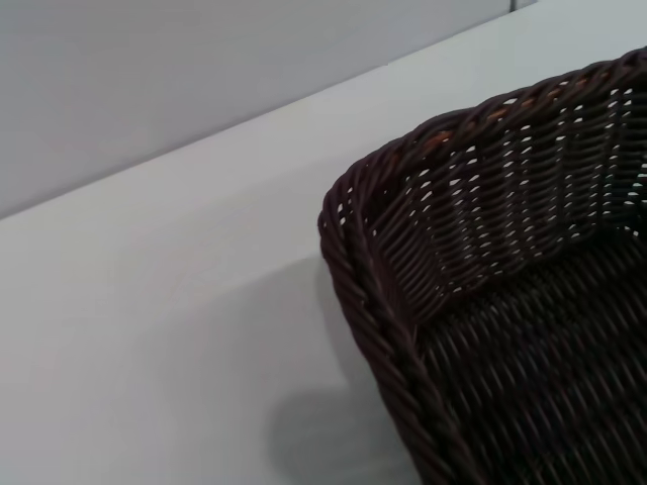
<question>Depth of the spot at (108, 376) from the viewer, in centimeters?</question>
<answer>46.6 cm</answer>
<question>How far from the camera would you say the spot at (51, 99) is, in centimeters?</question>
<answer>49.5 cm</answer>
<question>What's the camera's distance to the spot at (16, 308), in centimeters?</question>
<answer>51.4 cm</answer>
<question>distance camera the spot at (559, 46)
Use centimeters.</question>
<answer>59.2 cm</answer>
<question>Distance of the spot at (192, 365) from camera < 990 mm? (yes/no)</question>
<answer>yes</answer>
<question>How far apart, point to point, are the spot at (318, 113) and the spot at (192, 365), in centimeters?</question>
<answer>27.1 cm</answer>
